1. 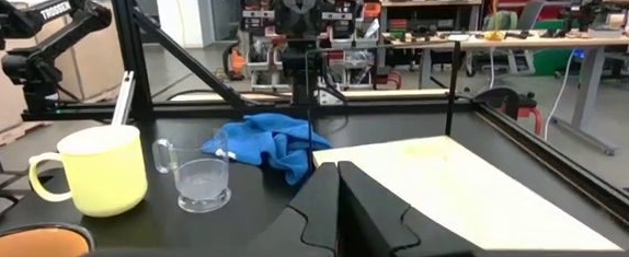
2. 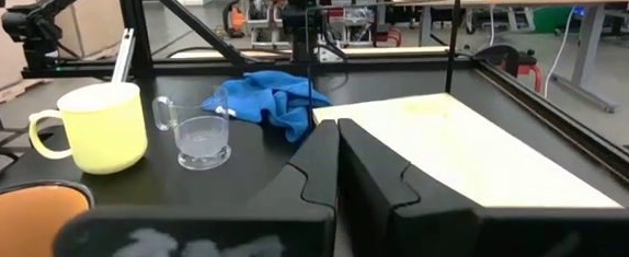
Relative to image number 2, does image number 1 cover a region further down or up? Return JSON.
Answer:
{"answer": "up"}
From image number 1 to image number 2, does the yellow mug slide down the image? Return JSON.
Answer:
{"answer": "no"}
